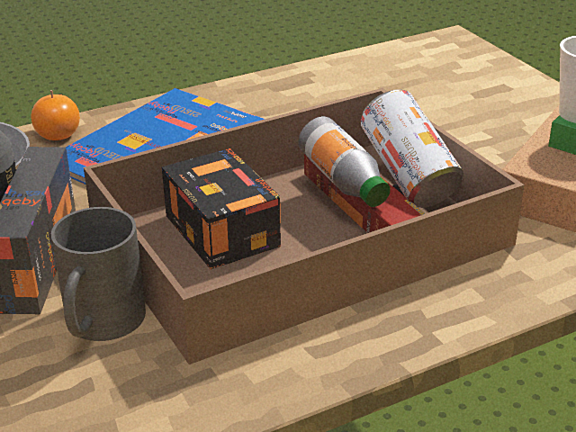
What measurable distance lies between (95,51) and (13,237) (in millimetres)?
2576

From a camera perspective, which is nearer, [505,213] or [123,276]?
[123,276]

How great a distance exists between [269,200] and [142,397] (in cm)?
25.0

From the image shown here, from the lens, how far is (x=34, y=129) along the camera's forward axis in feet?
4.03

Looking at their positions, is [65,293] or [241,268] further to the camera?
[241,268]

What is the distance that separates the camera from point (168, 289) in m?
0.88

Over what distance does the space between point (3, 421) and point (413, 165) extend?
47.9 cm

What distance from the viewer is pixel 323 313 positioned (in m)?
0.94

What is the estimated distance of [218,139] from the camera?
43.23 inches

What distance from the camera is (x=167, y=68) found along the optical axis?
3254 mm

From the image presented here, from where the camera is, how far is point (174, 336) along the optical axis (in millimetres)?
905

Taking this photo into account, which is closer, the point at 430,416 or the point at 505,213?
the point at 505,213

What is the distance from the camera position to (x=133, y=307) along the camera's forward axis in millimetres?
916

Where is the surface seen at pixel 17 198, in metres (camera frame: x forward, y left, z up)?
(0.957, 0.265, 0.017)

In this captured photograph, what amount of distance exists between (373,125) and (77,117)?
15.45 inches

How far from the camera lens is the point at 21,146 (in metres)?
1.18

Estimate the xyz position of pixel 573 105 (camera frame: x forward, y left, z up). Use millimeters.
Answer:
(1080, -316, 122)
